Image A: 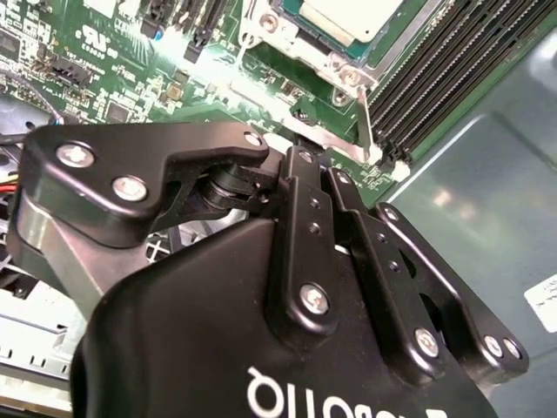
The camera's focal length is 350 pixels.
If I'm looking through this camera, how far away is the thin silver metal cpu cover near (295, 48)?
16.2 centimeters.

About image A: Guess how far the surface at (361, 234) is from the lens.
10.1 centimeters.

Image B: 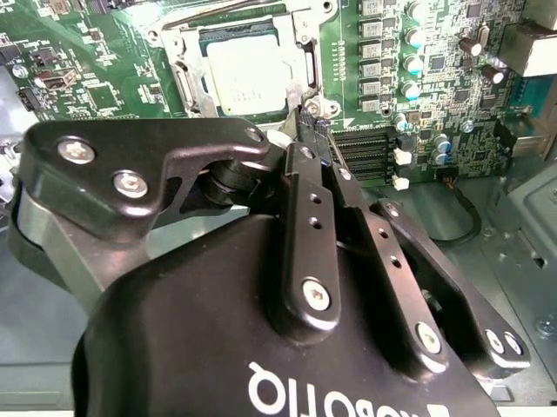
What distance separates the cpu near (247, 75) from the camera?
19.0 centimeters.

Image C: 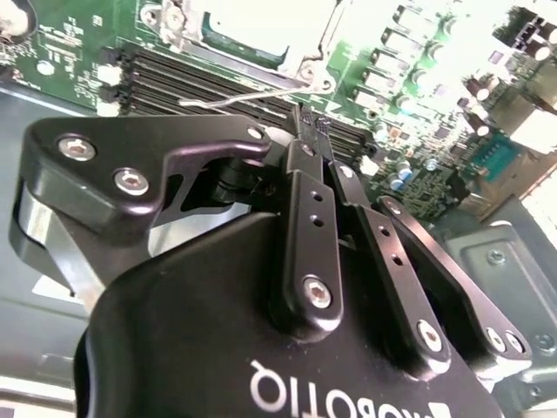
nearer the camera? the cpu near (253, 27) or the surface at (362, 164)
The cpu near (253, 27).

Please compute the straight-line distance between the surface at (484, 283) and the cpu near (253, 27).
16.4 centimeters.

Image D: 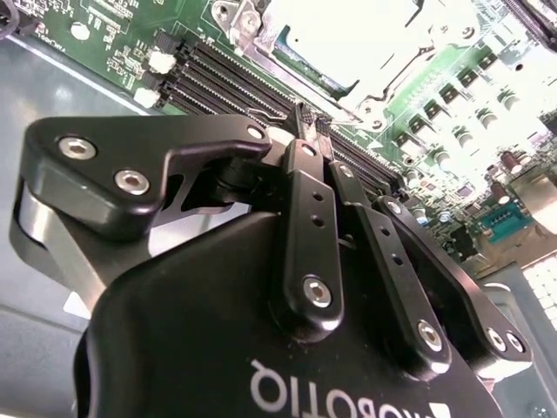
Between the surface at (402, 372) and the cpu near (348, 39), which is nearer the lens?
The surface at (402, 372).

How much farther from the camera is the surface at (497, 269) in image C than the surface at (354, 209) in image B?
5.5 centimeters.

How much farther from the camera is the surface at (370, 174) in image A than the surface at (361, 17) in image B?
3.8 centimeters.

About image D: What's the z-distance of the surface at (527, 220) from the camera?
20.8 centimeters.

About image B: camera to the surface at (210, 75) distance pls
19.3 centimeters.

